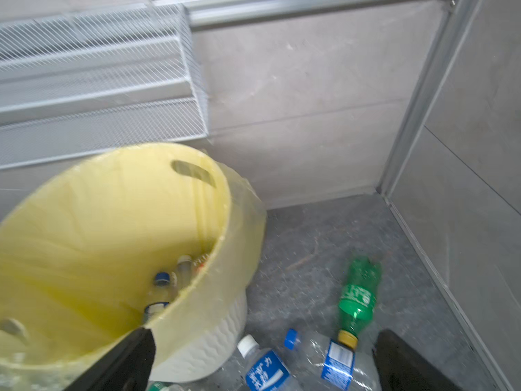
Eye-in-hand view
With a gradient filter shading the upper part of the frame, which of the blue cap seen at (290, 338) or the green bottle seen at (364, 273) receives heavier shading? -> The green bottle.
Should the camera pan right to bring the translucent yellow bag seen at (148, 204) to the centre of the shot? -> No.
